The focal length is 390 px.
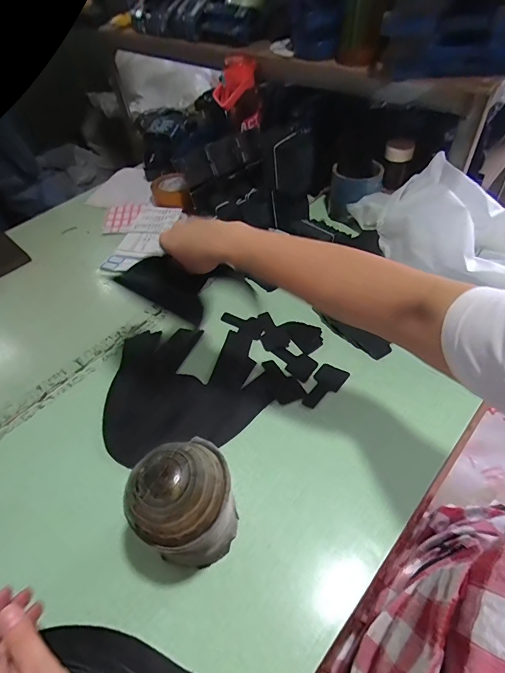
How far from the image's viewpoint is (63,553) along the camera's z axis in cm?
49.1

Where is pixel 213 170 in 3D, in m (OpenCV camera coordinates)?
(-0.087, -0.367, 0.863)

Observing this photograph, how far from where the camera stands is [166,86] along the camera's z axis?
146.1 centimetres

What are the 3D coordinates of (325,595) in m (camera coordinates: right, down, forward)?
(0.081, 0.290, 0.436)

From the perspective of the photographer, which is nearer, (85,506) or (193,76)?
(85,506)

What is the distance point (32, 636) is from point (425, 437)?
483 millimetres

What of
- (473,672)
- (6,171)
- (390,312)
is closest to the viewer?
(473,672)

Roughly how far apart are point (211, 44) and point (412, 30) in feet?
1.468

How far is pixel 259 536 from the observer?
18.88 inches

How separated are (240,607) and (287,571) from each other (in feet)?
0.213

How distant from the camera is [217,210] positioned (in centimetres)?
79.6

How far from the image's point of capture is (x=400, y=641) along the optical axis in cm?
31.9

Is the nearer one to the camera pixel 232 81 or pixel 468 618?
pixel 468 618

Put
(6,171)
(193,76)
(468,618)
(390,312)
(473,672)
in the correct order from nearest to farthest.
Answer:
1. (473,672)
2. (468,618)
3. (390,312)
4. (6,171)
5. (193,76)

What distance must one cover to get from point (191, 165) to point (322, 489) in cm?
68.4

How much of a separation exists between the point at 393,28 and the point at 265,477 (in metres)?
0.729

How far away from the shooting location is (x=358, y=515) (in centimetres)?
47.9

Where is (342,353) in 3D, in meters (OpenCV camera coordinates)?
(0.149, 0.028, 0.642)

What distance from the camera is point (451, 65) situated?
2.171 ft

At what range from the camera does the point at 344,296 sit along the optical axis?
1.268 ft

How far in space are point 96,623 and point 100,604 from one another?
18 millimetres

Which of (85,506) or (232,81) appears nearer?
(85,506)

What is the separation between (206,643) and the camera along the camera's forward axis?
1.344 ft
